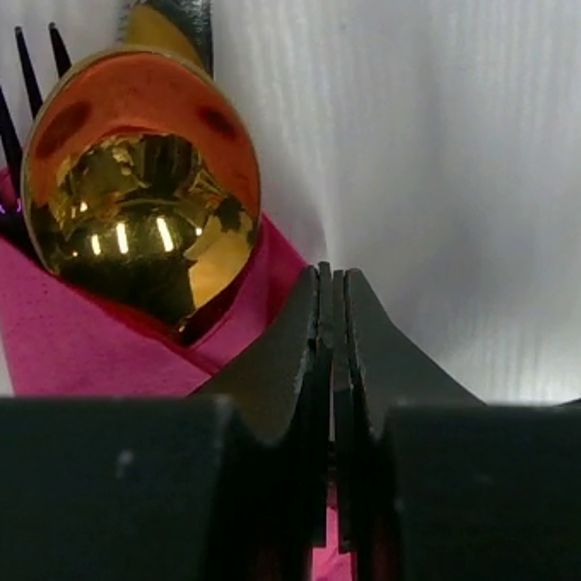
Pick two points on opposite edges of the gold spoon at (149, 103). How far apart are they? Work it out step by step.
Physical size: about 3.5 cm
Edge pixels: (79, 61), (256, 169)
Size in the image = sqrt((256 - 79)^2 + (169 - 61)^2) = 207 px
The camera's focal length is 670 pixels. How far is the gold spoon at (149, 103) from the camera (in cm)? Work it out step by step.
Distance = focal length * physical size / size in the image = 670 * 3.5 / 207 = 11.3 cm
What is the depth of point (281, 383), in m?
0.084
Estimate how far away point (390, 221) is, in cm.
16.8
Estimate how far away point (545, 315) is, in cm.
20.7
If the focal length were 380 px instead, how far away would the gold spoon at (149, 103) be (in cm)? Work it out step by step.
Distance = focal length * physical size / size in the image = 380 * 3.5 / 207 = 6.4 cm
